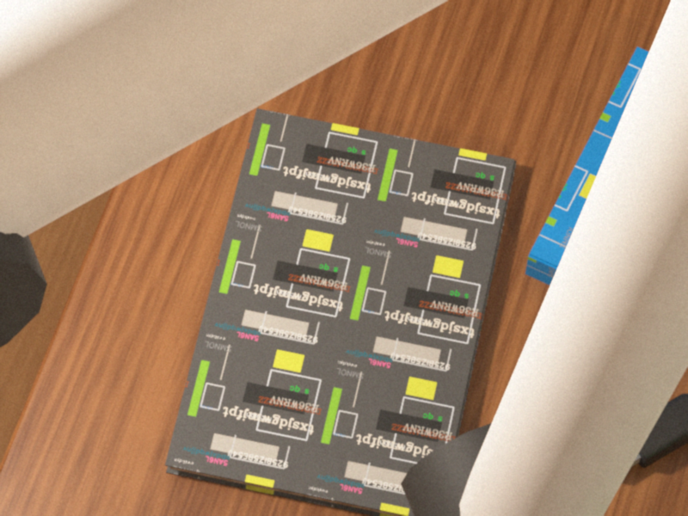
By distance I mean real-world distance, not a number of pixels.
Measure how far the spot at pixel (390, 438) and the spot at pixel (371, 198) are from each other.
Around 0.11 m.
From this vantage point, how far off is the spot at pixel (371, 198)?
Around 1.21 m.
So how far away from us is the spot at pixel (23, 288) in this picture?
Around 0.61 m.
